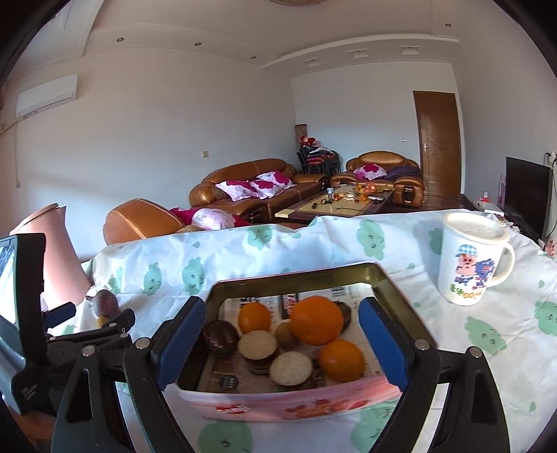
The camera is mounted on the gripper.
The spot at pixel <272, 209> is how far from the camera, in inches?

about 94.8 inches

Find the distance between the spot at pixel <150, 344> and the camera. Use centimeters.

about 6.5 centimeters

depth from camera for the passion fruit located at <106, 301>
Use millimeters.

about 234 millimeters

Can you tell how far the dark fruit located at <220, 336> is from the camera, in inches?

about 7.3 inches

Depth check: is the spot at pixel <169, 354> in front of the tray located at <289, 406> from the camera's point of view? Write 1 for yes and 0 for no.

1

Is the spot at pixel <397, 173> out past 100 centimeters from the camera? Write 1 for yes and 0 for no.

1

